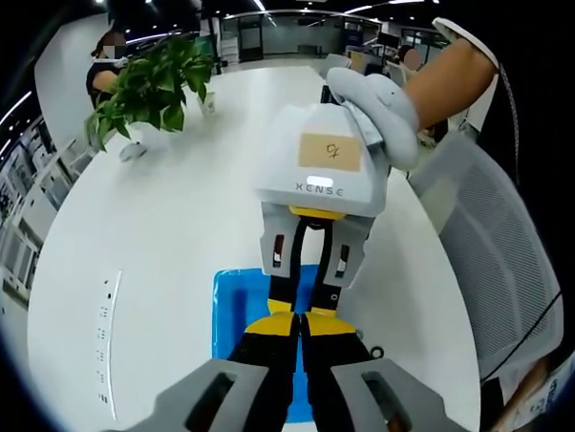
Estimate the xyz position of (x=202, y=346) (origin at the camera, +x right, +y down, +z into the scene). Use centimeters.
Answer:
(-10.9, 16.2, 19.8)

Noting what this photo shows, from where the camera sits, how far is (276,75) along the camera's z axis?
1033mm

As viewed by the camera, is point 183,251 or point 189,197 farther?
point 189,197

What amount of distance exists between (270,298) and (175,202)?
305 millimetres

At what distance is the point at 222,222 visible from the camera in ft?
1.06

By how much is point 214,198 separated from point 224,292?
0.20m

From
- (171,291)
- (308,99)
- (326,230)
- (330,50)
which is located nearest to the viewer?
(326,230)

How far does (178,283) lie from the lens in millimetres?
253

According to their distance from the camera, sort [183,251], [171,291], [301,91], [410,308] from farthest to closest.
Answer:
1. [301,91]
2. [183,251]
3. [171,291]
4. [410,308]

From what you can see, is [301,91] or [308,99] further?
[301,91]

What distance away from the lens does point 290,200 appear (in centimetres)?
8.8

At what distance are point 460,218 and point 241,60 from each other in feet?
23.68

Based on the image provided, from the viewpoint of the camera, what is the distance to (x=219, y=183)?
0.38 m

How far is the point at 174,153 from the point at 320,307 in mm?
537

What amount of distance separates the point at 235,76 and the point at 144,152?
965 millimetres

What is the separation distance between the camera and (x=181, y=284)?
0.25 meters

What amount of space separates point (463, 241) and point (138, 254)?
59.5 centimetres

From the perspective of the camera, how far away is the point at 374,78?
0.07 metres

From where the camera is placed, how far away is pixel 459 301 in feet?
0.67

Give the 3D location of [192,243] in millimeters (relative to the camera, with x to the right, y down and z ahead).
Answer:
(-153, 43, 297)

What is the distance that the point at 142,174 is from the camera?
0.43 metres

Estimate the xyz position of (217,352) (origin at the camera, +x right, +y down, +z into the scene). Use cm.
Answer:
(-7.1, 13.1, 15.5)

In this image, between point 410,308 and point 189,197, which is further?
point 189,197
